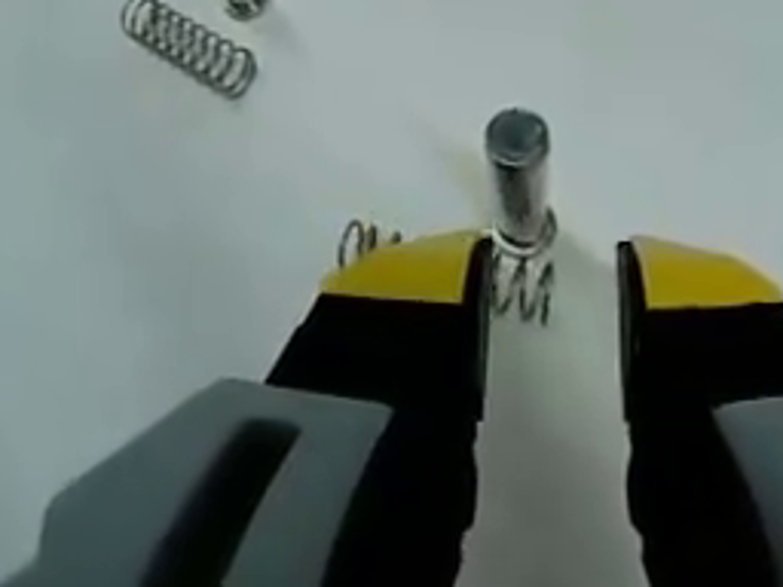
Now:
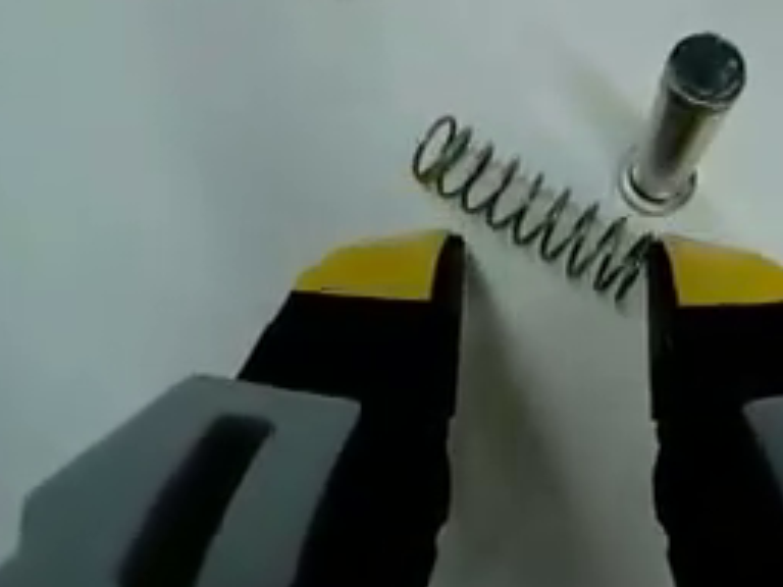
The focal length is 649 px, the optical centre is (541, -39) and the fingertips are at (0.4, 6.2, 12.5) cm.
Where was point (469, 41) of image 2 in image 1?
[349, 138]
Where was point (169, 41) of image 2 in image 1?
[92, 170]
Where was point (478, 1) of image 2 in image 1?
[351, 102]
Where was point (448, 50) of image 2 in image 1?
[332, 150]
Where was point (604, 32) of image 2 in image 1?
[462, 107]
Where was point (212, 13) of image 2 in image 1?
[125, 141]
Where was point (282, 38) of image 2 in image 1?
[189, 156]
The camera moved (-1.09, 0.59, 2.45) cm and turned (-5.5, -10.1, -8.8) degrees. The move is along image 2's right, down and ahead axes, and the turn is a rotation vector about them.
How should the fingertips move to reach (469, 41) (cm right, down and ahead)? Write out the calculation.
In image 1: (349, 138)
Lens distortion: too large to triangulate
Estimated depth ≈ 15.8 cm
Right of the camera = (x − centre x) × depth ÷ focal length = (469 − 541) × 15.8 ÷ 649 = -1.8 cm
Down from the camera = (y − centre y) × depth ÷ focal length = (41 − (-39)) × 15.8 ÷ 649 = 1.9 cm
Offset = (right, down, depth) − fingertips = (-1.8, 1.9, 15.8) − (0.4, 6.2, 12.5) = (-2.2, -4.3, 3.3) cm
Between the fingers? no
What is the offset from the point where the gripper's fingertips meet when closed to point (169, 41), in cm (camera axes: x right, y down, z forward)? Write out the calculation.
In image 1: (92, 170)
Lens distortion: too large to triangulate
Estimated depth ≈ 16.1 cm
Right of the camera ≈ -10.5 cm
Down from the camera ≈ 2.2 cm
Offset = (right, down, depth) − fingertips = (-10.5, 2.2, 16.1) − (0.4, 6.2, 12.5) = (-10.9, -4.0, 3.6) cm
Between the fingers? no
